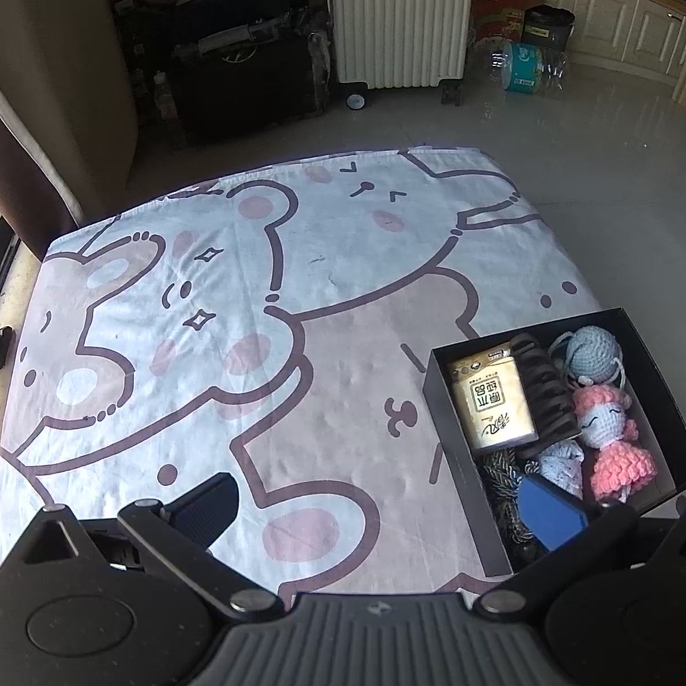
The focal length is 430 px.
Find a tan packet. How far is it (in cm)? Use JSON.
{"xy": [487, 390], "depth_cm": 30.8}
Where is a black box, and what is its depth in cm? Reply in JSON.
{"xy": [664, 436], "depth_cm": 32.2}
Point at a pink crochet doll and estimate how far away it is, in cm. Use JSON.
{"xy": [623, 467], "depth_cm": 29.0}
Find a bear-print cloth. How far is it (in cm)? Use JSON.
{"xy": [251, 326], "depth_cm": 41.9}
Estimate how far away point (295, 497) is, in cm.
33.8
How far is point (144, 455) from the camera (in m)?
0.353
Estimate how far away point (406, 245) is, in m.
0.476
